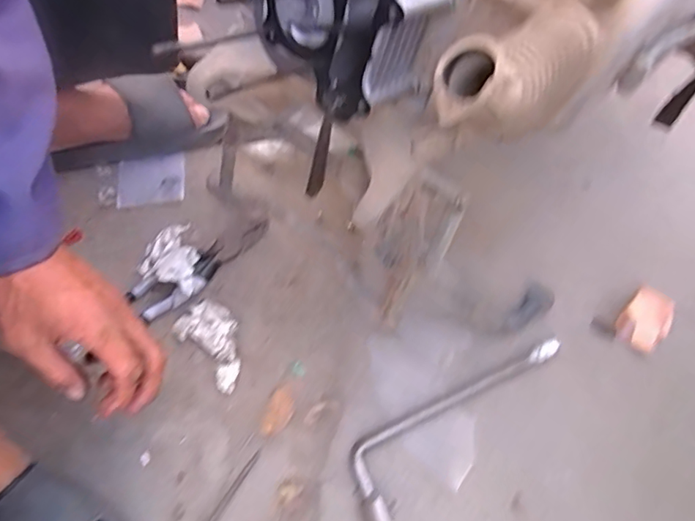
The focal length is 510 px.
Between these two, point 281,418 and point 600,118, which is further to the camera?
point 600,118

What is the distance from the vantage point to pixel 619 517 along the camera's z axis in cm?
47.5

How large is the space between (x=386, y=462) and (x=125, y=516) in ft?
0.786

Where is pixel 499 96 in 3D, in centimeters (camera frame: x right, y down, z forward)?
(7.0, -7.6, 23.7)

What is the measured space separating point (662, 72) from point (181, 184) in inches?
26.56

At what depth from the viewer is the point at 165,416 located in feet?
1.669

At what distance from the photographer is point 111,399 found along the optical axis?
1.250ft

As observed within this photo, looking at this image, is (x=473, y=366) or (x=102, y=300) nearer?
(x=102, y=300)

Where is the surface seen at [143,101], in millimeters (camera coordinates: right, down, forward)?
(-243, -190, 612)

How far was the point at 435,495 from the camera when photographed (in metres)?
0.483

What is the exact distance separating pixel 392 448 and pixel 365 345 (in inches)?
4.12

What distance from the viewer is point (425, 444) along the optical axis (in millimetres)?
492

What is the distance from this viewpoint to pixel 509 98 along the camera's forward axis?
24.2 centimetres

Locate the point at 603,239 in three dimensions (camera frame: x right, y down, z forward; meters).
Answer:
(0.311, -0.025, 0.622)

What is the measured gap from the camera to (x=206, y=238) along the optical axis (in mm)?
601

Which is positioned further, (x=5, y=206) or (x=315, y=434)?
(x=315, y=434)

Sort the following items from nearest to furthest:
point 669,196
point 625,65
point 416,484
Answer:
point 625,65 → point 416,484 → point 669,196

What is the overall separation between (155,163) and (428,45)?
403 mm

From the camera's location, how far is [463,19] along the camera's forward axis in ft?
1.115

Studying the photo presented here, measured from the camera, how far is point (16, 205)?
351 mm

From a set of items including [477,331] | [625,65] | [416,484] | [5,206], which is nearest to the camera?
[5,206]

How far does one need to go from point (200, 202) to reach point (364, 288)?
231 mm

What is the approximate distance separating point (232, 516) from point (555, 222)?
1.605ft
